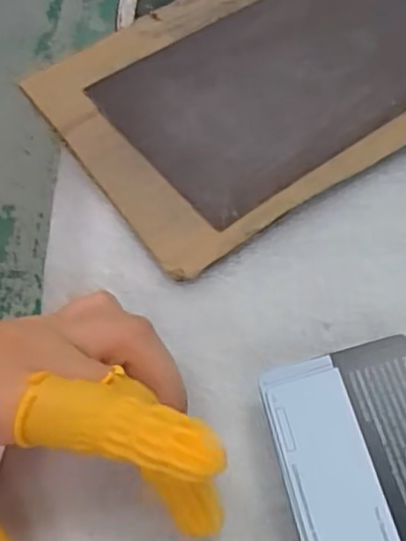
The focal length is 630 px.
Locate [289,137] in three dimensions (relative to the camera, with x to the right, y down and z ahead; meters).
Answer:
(0.038, -0.058, 0.266)

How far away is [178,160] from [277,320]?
8.1cm

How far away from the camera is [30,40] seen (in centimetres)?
132.8

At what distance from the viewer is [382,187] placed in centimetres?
26.1

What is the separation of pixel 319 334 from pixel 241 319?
3.0 cm

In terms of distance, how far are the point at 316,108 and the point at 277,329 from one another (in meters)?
0.101

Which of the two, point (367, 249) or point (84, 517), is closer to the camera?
point (84, 517)

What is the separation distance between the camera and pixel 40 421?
0.600ft

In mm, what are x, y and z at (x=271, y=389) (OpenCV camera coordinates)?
(23, 39, 212)

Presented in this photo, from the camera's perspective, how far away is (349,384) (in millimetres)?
210

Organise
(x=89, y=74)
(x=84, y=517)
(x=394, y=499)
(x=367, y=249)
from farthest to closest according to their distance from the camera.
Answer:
(x=89, y=74) → (x=367, y=249) → (x=84, y=517) → (x=394, y=499)

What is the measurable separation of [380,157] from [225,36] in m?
0.096

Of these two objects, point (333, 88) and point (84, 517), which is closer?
point (84, 517)

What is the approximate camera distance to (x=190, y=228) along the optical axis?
0.847ft

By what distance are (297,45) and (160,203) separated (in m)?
0.102

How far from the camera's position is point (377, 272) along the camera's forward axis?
0.248 m

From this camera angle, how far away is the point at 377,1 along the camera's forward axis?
0.985 feet

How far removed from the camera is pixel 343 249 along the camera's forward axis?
0.253 metres

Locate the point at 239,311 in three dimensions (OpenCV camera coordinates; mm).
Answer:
(15, 15, 247)

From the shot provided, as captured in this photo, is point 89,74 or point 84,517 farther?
point 89,74

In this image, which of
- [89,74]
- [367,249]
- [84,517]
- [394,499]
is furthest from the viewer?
[89,74]

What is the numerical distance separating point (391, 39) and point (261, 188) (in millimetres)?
107

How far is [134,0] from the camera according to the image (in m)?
0.332
